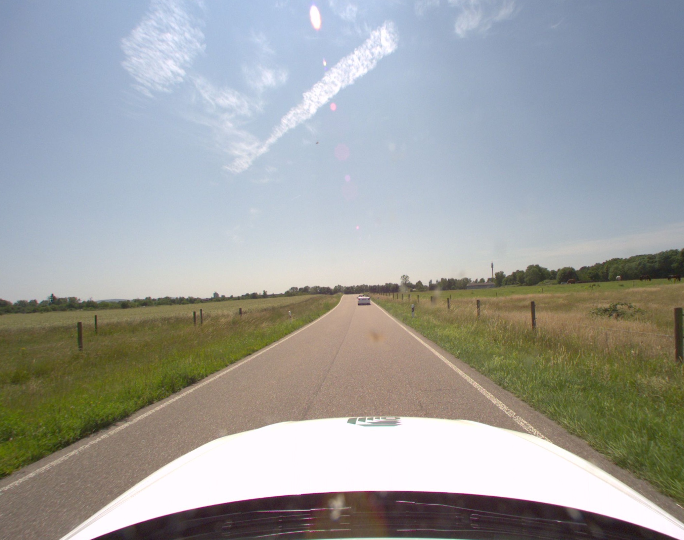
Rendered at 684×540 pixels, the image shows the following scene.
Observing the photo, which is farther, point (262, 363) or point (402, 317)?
point (402, 317)

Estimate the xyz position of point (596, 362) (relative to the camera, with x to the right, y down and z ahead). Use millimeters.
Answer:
(4682, 1683, 5488)

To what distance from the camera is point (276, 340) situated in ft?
43.8

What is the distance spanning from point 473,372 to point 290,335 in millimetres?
10479

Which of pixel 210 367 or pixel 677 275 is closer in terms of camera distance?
pixel 210 367

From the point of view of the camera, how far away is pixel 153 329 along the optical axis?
25868 mm

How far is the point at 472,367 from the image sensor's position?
628 cm

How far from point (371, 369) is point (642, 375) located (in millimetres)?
4679

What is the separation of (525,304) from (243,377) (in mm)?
25469

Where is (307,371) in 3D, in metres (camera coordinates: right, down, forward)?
(-0.71, 2.15, 6.86)

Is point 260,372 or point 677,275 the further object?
point 677,275

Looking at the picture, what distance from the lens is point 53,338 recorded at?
24.0m

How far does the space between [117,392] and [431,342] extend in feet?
26.2

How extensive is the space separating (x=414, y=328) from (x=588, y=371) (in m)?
8.95

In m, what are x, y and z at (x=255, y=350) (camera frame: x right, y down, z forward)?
(-2.82, 2.65, 10.85)

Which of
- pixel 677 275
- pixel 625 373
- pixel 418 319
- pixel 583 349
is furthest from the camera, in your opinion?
pixel 677 275

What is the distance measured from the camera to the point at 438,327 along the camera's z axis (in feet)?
39.6

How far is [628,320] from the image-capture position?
11.0 m

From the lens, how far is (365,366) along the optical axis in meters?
6.86

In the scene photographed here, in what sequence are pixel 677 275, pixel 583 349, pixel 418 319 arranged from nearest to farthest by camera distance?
pixel 583 349 < pixel 418 319 < pixel 677 275

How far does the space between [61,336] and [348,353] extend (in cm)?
2499

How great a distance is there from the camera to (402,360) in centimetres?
755

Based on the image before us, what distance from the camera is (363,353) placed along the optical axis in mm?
8447
